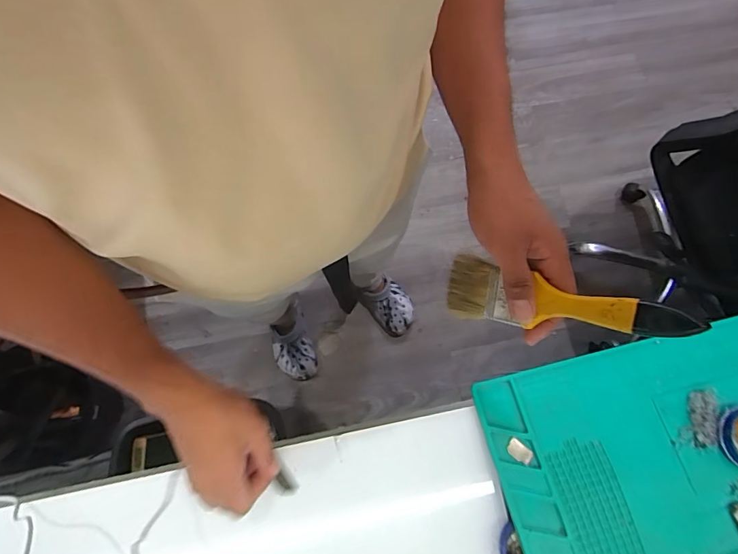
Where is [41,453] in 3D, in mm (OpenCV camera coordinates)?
(-693, 371, 927)

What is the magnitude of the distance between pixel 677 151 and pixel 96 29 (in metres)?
1.016

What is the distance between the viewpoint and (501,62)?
332 mm

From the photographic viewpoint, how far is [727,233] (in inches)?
30.63

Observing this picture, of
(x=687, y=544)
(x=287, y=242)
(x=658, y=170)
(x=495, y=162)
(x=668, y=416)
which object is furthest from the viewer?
(x=658, y=170)

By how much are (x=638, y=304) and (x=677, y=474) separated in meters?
0.271

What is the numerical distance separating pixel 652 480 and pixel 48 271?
576 mm

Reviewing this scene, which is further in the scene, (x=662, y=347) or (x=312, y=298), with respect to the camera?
(x=312, y=298)

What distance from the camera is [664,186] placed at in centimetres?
87.1

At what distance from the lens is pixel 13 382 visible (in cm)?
110.5

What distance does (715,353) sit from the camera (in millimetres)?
491

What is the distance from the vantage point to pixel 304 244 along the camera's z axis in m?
0.298

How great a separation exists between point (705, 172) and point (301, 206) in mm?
890

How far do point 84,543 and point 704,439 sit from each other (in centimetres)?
64.2

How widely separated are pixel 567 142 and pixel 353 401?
1.174 metres

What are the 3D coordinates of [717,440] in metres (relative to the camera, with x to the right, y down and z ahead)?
(0.365, 0.170, 0.453)

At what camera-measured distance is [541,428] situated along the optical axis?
1.513 feet

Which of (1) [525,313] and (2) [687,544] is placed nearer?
(1) [525,313]

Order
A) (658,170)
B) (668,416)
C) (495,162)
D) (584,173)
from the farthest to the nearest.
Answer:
(584,173) → (658,170) → (668,416) → (495,162)

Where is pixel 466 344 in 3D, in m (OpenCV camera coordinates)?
(0.305, 0.210, 1.345)

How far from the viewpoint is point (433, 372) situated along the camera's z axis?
1.221 meters

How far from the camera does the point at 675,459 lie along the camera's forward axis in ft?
1.489

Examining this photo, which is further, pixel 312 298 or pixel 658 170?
pixel 312 298
